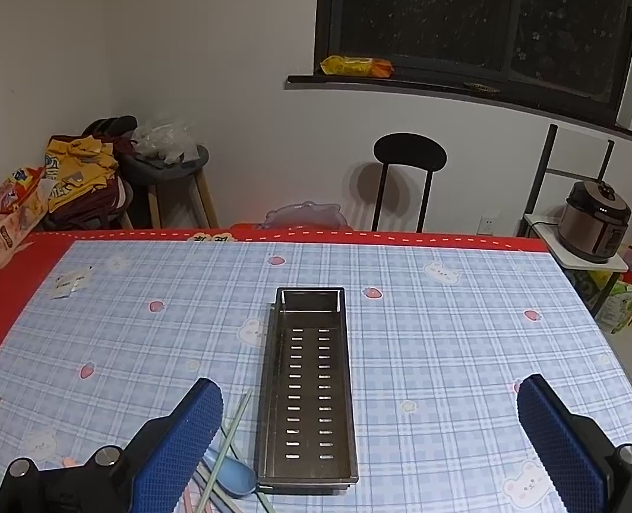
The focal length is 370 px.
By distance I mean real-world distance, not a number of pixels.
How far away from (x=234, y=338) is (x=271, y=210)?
3.452ft

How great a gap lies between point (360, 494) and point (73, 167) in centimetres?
113.7

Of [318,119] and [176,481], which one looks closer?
[176,481]

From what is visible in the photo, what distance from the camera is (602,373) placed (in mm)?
405

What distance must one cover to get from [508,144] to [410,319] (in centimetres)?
112.1

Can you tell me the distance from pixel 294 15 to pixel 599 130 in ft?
4.376

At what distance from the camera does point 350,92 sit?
48.15 inches

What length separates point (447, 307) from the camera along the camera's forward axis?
54.4 centimetres

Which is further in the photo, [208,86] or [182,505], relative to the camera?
[208,86]

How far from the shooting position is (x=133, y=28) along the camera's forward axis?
1.076 meters

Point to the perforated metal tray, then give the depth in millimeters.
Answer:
[308, 389], 432 millimeters

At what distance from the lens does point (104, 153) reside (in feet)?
3.299

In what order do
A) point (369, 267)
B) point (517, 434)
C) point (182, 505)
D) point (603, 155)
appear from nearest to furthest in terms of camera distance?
point (182, 505)
point (517, 434)
point (369, 267)
point (603, 155)

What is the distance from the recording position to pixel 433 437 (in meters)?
0.369

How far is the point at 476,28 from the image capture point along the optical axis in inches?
44.28

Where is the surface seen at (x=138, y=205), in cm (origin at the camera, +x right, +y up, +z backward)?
(-63.3, 18.2, -117.7)

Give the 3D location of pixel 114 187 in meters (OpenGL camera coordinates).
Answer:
(-0.597, 0.204, -0.948)

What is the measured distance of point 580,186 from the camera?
1.120m
